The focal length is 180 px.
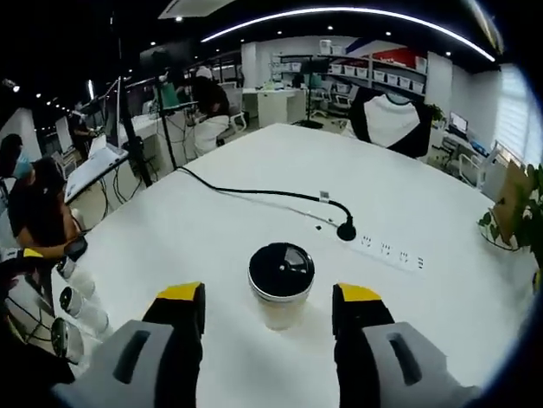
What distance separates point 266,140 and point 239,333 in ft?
2.19

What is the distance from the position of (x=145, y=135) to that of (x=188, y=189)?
64.44 inches

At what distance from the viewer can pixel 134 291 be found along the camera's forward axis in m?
0.22

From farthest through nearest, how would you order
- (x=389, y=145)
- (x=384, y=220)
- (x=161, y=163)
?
(x=161, y=163) → (x=389, y=145) → (x=384, y=220)

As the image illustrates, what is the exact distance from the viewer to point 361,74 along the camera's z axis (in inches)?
124.23

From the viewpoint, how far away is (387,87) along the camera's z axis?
2.92 m

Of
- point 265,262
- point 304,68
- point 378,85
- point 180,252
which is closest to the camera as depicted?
point 265,262

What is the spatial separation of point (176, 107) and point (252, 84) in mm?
4356

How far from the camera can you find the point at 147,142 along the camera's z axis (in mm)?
1746

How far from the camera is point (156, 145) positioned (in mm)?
1714

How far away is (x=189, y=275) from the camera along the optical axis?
0.26 meters

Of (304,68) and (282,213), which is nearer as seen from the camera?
(282,213)

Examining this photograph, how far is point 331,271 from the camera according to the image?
10.18 inches

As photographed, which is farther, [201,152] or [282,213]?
[201,152]

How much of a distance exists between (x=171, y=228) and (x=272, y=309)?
29.4cm

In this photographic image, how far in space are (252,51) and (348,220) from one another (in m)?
6.01

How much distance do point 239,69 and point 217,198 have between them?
19.945ft

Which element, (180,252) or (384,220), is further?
(384,220)

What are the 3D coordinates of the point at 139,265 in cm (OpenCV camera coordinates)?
(-24.6, 11.5, 26.1)

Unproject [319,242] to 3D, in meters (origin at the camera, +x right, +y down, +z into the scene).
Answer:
(0.083, 0.067, 0.304)

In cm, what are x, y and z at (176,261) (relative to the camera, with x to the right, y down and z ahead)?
(-16.5, 10.0, 27.6)

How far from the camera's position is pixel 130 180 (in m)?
1.50

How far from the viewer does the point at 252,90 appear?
3.06m
